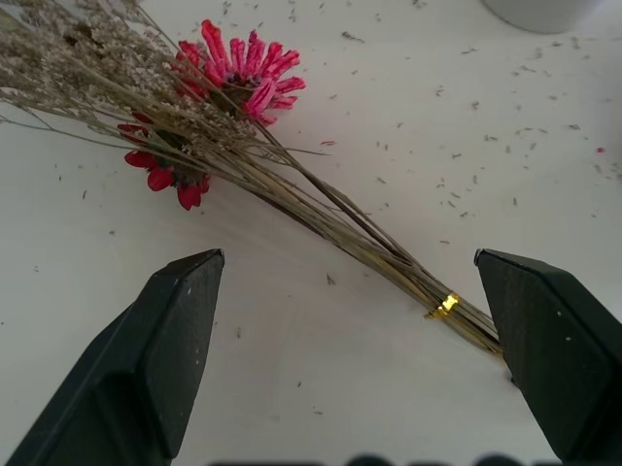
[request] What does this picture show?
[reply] A small bunch of dried flowers with pink and red blooms lies on a white surface scattered with tiny bits of debris, between two dark gripper fingers.
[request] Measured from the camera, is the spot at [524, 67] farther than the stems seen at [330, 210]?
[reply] Yes.
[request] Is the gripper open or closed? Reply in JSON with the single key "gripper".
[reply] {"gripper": "open"}
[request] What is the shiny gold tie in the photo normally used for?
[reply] Holding a bundle together
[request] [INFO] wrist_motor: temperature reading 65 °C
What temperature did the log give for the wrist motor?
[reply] The log gave a wrist motor temperature of 65 °C.
